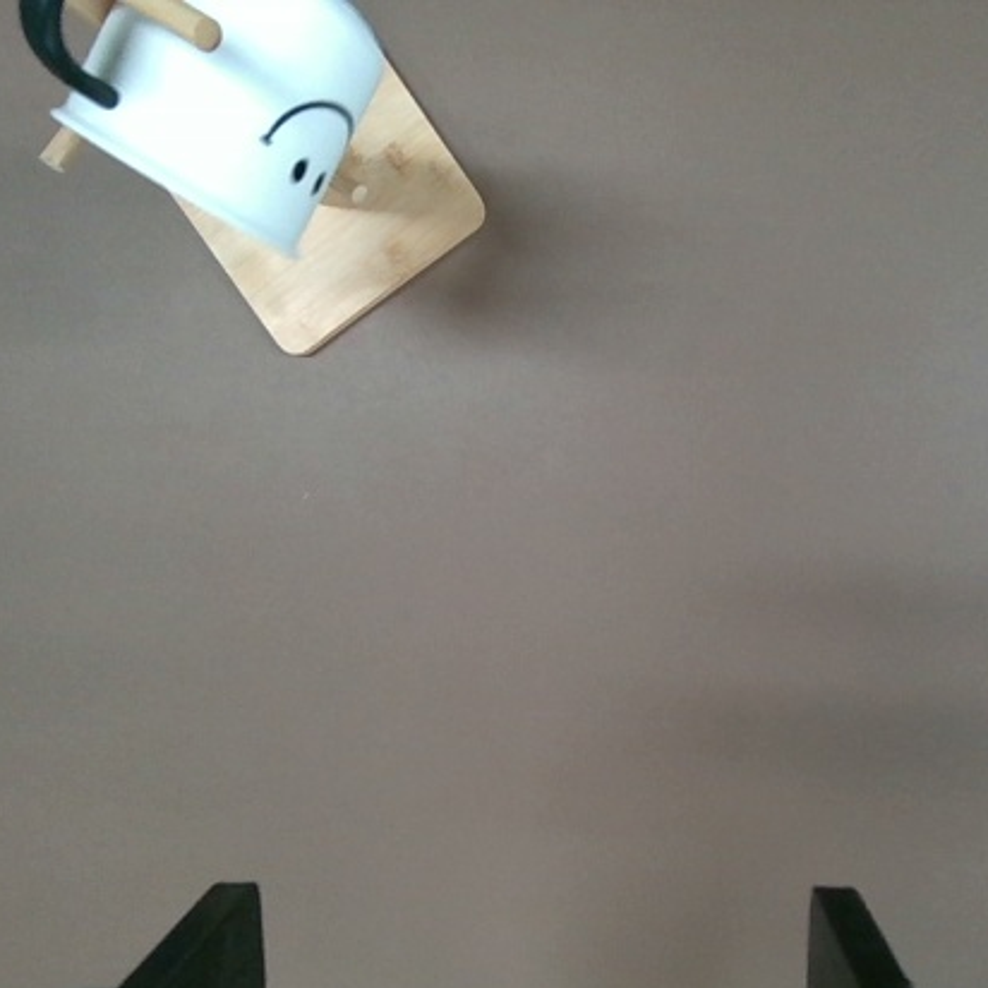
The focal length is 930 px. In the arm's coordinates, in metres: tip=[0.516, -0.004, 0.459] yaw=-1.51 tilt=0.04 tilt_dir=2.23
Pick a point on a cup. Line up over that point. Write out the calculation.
Cup: at (238, 109)
Spot straight below the gripper: (602, 602)
Error right in the picture ≈ -0.113 m
Error up in the picture ≈ 0.210 m
Picture right, in the arm's axes = (cos(yaw), sin(yaw)) = (cos(-1.51), sin(-1.51)) = (0.061, -0.998)
Picture up, in the arm's axes = (-sin(yaw), cos(yaw)) = (0.998, 0.061)
Move = error right × picture right + error up × picture up = -0.113 × (0.061, -0.998) + 0.210 × (0.998, 0.061) = (0.203, 0.126) m
Target = tip + move = (0.516, -0.004) + (0.203, 0.126) = (0.719, 0.122) m
Distance to move = √(0.203² + 0.126²) = 0.239 m
Lined up before the move (within 0.02 m)? 0.239 ≥ 0.02, so no
